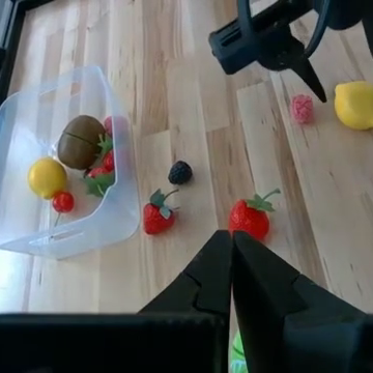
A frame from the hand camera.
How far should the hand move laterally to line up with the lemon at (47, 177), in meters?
Approximately 0.193 meters to the left.

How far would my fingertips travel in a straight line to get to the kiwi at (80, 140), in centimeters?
It measures 32.3 centimeters.

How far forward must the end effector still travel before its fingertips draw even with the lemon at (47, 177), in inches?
About 10.5 inches.

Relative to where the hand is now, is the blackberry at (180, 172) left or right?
My answer: left.

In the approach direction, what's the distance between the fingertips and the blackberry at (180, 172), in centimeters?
I'd say 23.8 centimeters.

